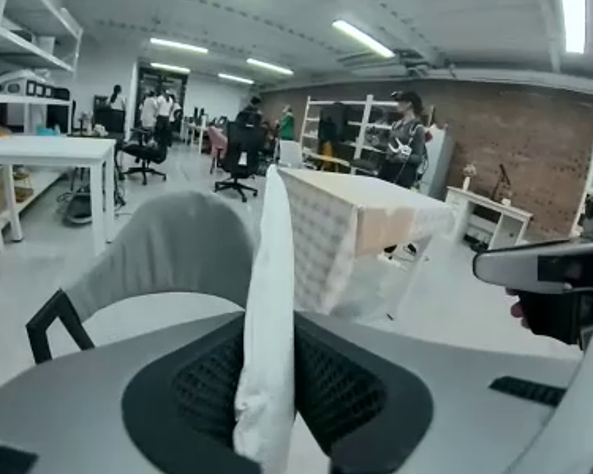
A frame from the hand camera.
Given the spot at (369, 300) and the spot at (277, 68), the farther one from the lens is the spot at (277, 68).
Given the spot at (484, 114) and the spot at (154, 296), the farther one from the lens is the spot at (484, 114).
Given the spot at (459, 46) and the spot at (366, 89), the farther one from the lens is the spot at (366, 89).
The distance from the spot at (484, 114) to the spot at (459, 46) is 1.18 m.
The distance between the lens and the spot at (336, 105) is 4.81 m.
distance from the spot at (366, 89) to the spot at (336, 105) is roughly 0.85 m
